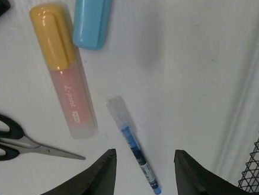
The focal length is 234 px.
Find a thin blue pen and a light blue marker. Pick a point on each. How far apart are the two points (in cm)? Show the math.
Thin blue pen: pixel (133, 152), depth ≈ 25.1 cm
Light blue marker: pixel (91, 9), depth ≈ 16.1 cm
Gap across the image ≈ 11.5 cm
Depth gap = 25.1 − 16.1 = 9.0 cm
Total distance = √(gap across the image² + depth gap²) = √(11.5² + 9.0²) = 14.6 cm
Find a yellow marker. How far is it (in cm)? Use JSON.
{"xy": [66, 69], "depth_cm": 18.5}
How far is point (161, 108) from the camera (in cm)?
22.9
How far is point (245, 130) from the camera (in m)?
0.255
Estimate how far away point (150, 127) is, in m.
0.241
